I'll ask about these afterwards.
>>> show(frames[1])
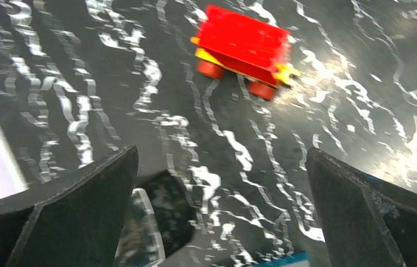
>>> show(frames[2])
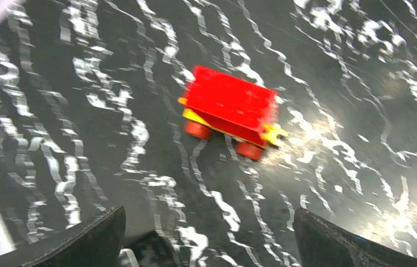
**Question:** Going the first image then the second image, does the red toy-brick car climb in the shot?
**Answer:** No.

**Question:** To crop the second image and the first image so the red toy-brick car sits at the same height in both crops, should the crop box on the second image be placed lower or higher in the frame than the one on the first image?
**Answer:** Lower.

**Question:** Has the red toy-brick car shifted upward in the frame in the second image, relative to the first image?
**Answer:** No.

